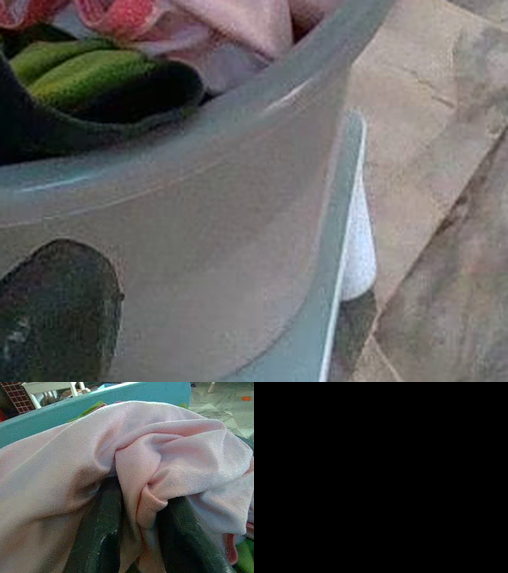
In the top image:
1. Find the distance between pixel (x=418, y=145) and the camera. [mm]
about 904 millimetres
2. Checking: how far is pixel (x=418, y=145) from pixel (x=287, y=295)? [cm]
about 54.4 centimetres
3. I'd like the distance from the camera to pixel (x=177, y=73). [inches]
about 8.3 inches
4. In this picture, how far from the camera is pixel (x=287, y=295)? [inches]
about 16.2 inches
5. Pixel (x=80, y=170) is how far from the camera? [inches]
about 7.9 inches
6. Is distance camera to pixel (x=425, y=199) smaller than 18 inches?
no
